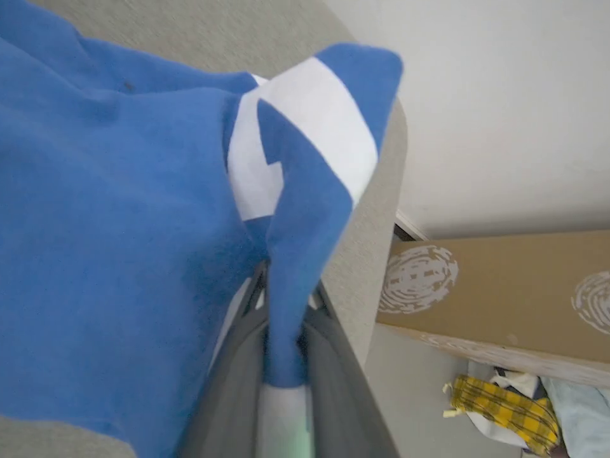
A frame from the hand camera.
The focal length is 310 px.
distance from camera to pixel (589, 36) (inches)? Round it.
15in

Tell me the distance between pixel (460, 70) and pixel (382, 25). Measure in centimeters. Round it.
13cm

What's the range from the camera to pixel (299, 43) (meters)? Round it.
0.30m

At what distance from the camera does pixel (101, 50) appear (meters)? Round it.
0.14m

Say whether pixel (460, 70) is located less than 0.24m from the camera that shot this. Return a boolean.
false

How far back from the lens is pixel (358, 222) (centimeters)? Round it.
30cm

